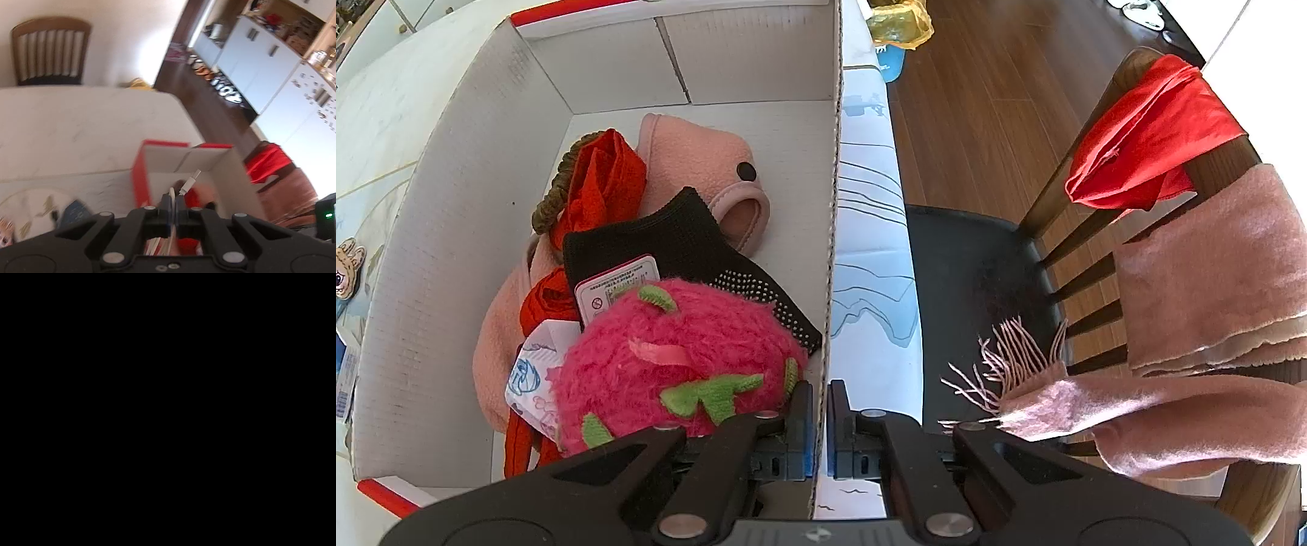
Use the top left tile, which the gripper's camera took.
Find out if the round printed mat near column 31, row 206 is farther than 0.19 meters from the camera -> Yes
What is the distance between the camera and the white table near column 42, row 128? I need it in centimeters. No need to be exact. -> The depth is 41 centimeters.
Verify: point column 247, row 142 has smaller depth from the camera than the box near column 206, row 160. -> No
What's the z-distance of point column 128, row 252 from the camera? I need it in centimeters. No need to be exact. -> 6 centimeters from the camera.
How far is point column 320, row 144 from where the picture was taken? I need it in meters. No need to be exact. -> About 1.39 meters.
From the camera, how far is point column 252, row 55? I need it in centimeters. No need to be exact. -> Roughly 197 centimeters.
